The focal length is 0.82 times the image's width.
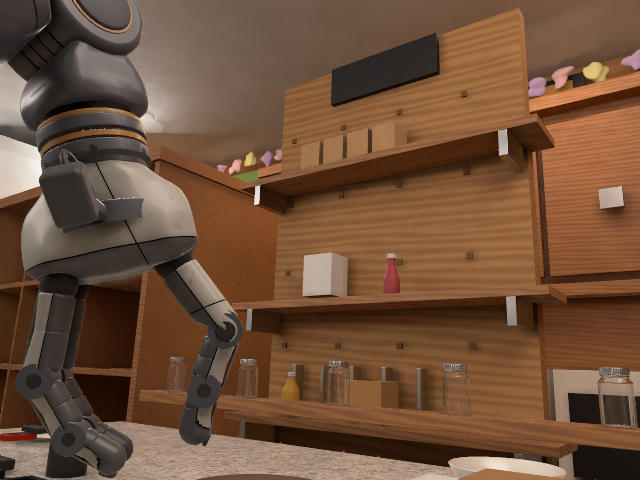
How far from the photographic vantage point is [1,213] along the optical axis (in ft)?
11.962

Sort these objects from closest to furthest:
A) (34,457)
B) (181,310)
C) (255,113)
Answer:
1. (34,457)
2. (181,310)
3. (255,113)

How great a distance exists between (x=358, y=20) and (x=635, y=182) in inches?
62.63

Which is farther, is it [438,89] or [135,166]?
[438,89]

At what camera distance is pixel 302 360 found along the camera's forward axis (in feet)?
7.376

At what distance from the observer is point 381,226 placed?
7.085ft

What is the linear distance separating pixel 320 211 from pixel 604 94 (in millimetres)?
1574

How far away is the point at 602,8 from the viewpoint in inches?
103.17

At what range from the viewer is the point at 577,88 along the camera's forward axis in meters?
2.745

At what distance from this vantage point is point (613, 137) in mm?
2649

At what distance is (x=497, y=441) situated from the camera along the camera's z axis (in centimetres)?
155.1

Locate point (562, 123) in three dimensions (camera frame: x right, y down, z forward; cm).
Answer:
(128.3, -61.7, 281.1)

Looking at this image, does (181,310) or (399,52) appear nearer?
(399,52)

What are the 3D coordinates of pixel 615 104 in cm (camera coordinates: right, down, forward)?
(151.0, -69.2, 271.4)

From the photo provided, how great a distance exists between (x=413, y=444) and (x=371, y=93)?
4.709 feet

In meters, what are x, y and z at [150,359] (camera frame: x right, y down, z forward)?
(-0.791, 0.557, 2.478)

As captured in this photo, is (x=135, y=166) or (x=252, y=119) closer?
(x=135, y=166)

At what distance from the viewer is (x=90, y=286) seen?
3119 mm

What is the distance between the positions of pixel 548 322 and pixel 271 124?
2.383 metres

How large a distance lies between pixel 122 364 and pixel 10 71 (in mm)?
1992

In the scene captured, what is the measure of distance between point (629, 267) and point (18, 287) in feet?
11.339

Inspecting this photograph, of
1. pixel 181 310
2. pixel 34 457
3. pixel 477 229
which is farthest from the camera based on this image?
pixel 181 310

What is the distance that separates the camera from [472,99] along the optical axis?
204.1 centimetres
